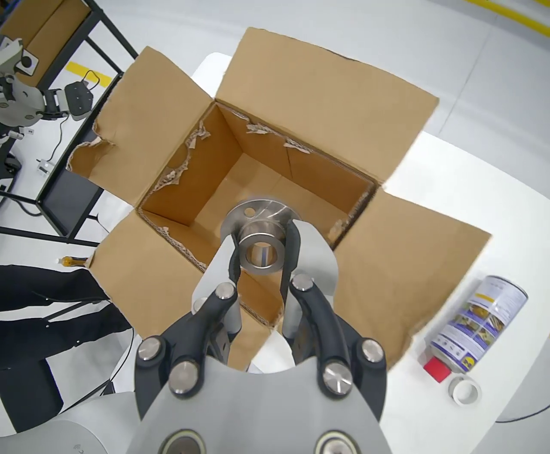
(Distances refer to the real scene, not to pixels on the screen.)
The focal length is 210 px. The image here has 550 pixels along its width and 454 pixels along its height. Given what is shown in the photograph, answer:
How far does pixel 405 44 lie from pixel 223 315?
5.813ft

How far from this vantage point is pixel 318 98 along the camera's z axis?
28.6 cm

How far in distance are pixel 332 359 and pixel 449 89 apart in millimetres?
1573

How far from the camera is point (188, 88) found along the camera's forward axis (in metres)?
0.329

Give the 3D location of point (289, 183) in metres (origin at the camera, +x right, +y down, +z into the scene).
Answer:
(0.049, -0.102, 0.460)

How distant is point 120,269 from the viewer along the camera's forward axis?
12.48 inches

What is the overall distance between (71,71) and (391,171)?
107.52 inches

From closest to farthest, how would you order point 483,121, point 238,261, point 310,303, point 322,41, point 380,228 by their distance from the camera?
point 310,303 → point 238,261 → point 380,228 → point 483,121 → point 322,41

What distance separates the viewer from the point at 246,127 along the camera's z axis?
361 mm

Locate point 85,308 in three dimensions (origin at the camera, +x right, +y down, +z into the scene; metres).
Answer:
(-0.907, 0.387, 1.018)

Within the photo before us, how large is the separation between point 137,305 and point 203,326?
0.926ft

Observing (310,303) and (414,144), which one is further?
(414,144)

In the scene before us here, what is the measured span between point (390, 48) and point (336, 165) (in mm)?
1464

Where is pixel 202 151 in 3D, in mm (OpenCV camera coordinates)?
(-124, -151, 393)

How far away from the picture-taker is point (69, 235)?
831 mm

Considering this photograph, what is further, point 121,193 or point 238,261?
point 121,193

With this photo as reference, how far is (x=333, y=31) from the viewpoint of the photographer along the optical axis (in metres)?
1.229

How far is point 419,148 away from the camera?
41.4 cm

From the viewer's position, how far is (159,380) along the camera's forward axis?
0.064 metres

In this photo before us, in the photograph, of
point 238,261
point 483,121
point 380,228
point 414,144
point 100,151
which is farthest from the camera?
point 483,121

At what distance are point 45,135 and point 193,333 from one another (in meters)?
2.494

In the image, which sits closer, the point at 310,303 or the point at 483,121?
the point at 310,303

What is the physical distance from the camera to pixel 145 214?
0.353 metres
